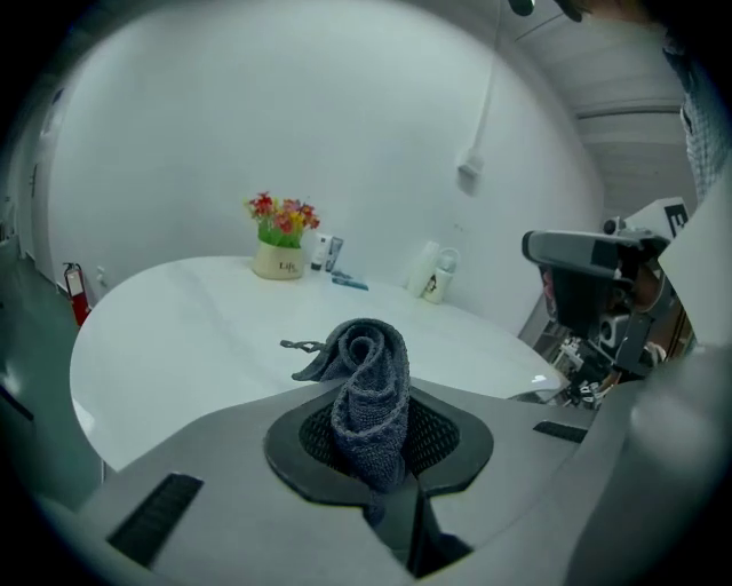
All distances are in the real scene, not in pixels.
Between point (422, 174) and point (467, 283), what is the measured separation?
20.07 inches

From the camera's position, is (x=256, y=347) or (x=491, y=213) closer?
(x=256, y=347)

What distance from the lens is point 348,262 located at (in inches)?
24.24

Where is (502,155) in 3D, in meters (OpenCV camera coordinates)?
(0.597, -0.619, 0.545)

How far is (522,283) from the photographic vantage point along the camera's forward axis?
2.739 ft

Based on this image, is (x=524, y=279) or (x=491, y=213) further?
(x=524, y=279)

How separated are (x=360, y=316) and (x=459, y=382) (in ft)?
0.741

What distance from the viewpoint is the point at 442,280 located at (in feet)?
1.992

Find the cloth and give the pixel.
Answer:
(368, 390)

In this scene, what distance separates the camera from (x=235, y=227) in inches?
19.04

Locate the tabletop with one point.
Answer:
[196, 333]

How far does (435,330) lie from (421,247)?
350 mm

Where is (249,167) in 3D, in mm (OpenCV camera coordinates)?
(-393, -405, 425)

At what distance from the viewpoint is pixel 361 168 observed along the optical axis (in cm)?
50.2

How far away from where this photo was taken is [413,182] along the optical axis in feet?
1.801

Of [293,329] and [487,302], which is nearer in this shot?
[293,329]

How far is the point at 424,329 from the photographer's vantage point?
0.408 meters

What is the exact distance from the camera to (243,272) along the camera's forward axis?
34.7cm

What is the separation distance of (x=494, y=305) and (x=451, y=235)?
51.6 centimetres
